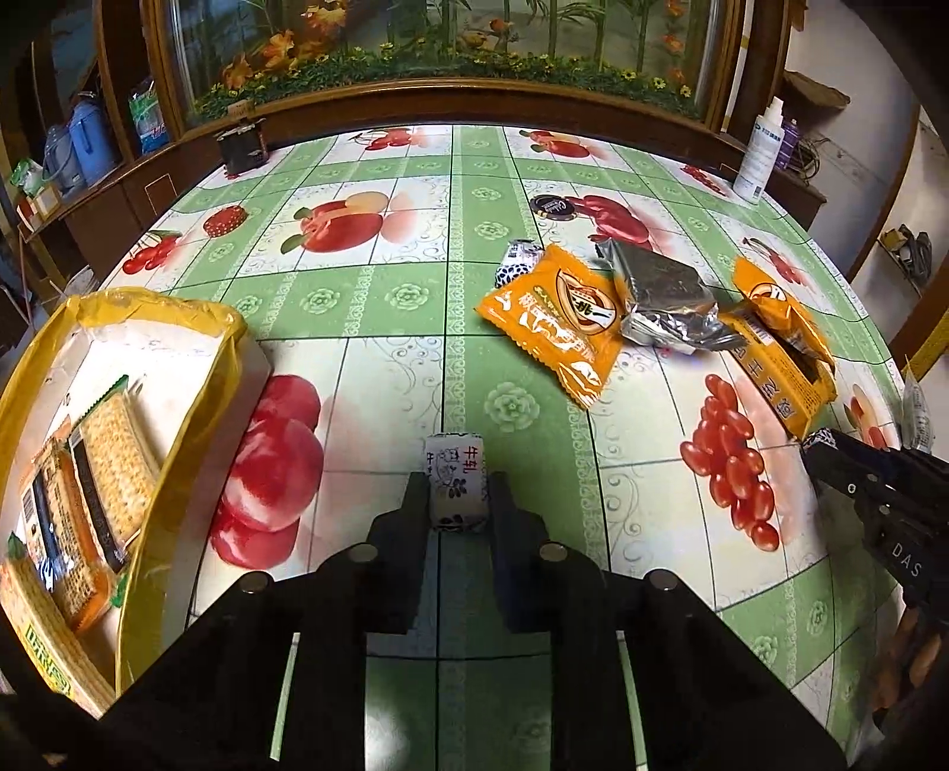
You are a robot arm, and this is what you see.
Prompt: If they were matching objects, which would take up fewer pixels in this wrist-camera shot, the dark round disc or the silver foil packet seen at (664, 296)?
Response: the dark round disc

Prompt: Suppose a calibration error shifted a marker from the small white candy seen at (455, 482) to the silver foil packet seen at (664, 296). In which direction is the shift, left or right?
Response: right

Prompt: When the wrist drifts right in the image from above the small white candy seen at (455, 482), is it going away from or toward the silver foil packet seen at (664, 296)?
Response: toward

